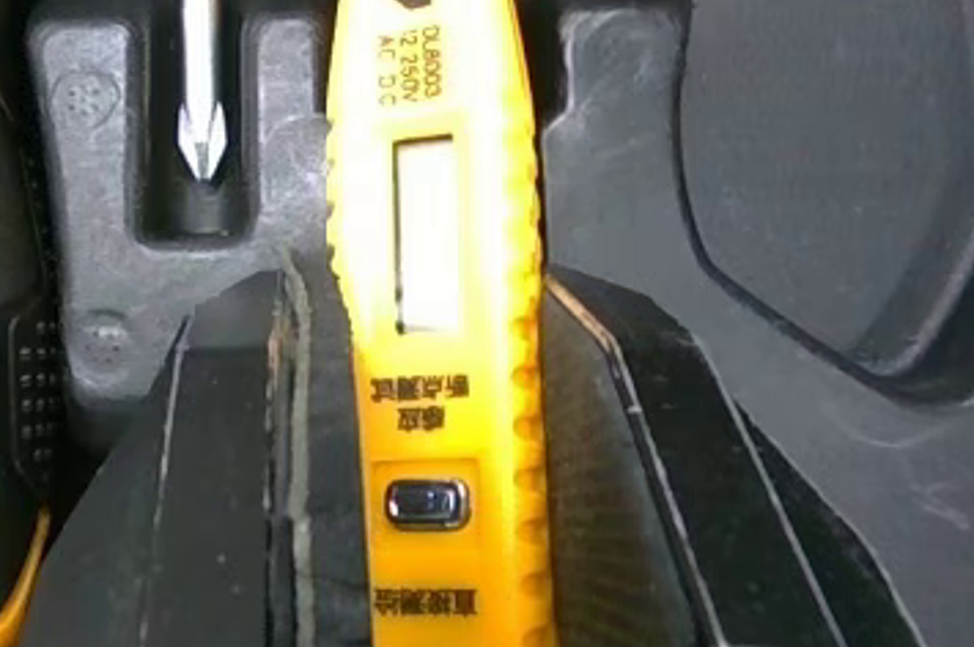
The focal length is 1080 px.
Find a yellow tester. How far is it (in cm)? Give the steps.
Position in the image: (434, 212)
Endpoints: (331, 208), (536, 195)
Apparent size = sqrt((536 - 331)**2 + (208 - 195)**2) = 205 px
Physical size ~ 1.8 cm
Depth = focal length * physical size / apparent size = 1080 * 1.8 / 205 = 9.5 cm
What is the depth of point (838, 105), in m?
0.117
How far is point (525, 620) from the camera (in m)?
0.087
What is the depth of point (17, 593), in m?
0.098
